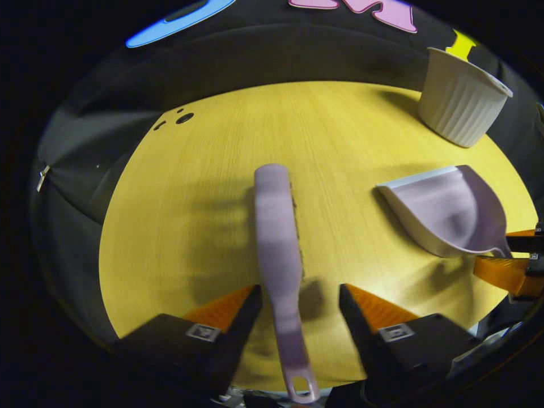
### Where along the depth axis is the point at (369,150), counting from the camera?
Around 271 mm.

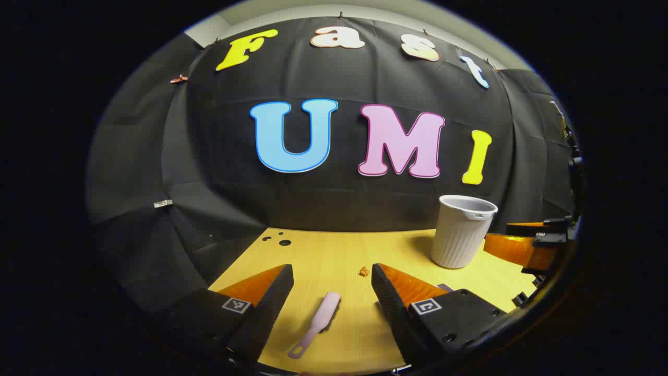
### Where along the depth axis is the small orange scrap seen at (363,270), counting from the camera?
Around 471 mm.

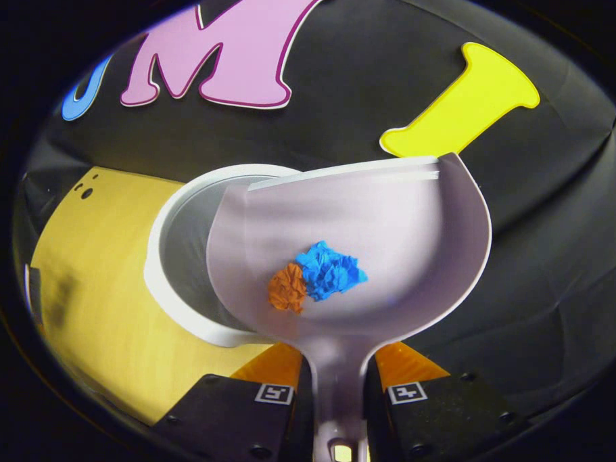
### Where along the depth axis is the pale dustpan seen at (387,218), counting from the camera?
Around 161 mm.

